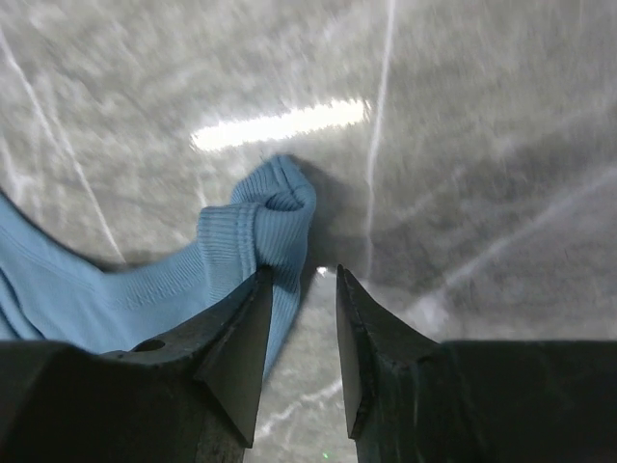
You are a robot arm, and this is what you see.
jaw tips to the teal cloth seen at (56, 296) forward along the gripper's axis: 2.7 cm
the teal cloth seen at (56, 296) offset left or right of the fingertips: 14.7 cm to the left
